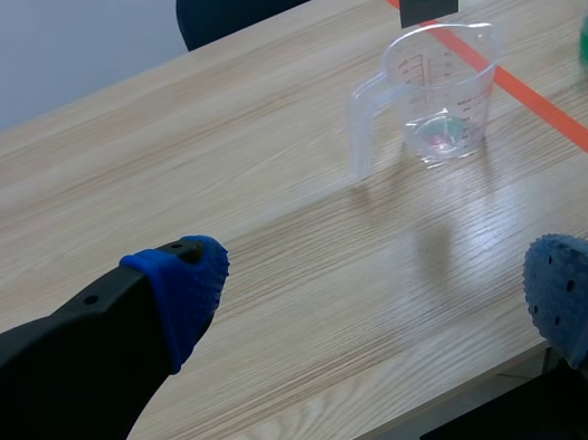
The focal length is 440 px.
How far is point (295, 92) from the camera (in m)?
0.512
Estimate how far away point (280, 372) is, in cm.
30.4
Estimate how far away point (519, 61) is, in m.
0.458
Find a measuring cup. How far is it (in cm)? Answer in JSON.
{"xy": [438, 88], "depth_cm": 32.8}
